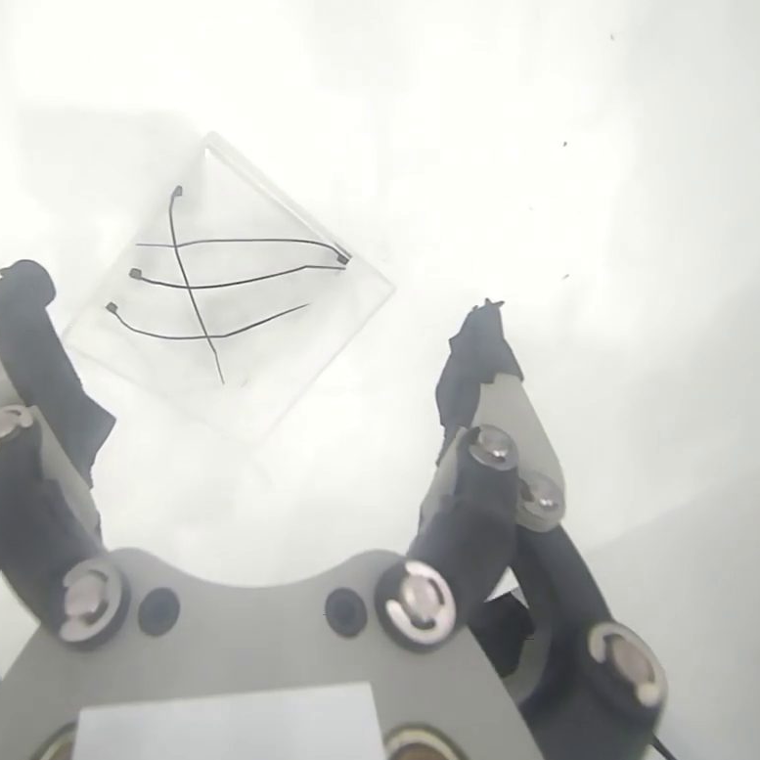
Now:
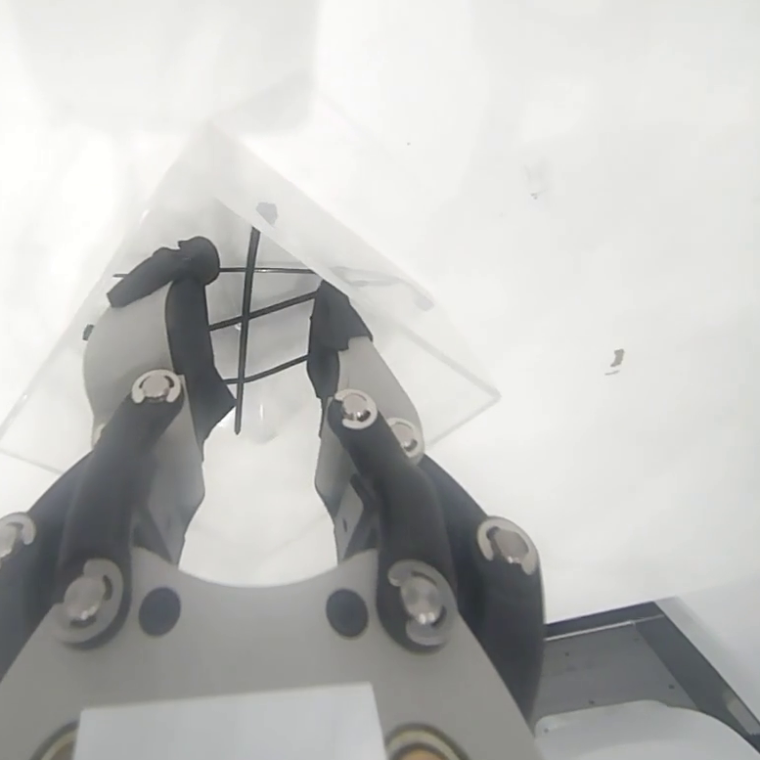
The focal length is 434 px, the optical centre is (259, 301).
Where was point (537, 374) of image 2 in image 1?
[405, 379]
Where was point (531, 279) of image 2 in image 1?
[391, 311]
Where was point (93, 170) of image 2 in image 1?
[122, 236]
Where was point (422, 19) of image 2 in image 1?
[317, 165]
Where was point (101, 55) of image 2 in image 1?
[139, 170]
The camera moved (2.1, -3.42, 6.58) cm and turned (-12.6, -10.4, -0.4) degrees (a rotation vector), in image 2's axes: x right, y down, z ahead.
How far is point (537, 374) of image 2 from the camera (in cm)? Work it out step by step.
Match in image 1: (405, 379)
Lens distortion: small
Corrected for the turn = (405, 379) rotated by (12.6, 10.4, 0.4) degrees = (496, 286)
Shift in y = 286 - 374 = -88 px
Pixels from centre = 286 - 301 = -15 px
Depth = (focal length × move down - pixels from centre × move ahead) / shift = (434 × (-3.42) - (-15) × 6.58) / (-88) = (-1484.28 - (-98.7)) / (-88) = -1385.58 / (-88) = 15.7 cm
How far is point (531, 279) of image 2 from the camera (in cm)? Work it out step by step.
Match in image 1: (391, 311)
Lens distortion: small
Corrected for the turn = (391, 311) rotated by (12.6, 10.4, 0.4) degrees = (487, 212)
Shift in y = 212 - 279 = -67 px
Pixels from centre = 212 - 301 = -89 px
Depth = (focal length × move down - pixels from centre × move ahead) / shift = (434 × (-3.42) - (-89) × 6.58) / (-67) = (-1484.28 - (-585.62)) / (-67) = -898.66 / (-67) = 13.4 cm
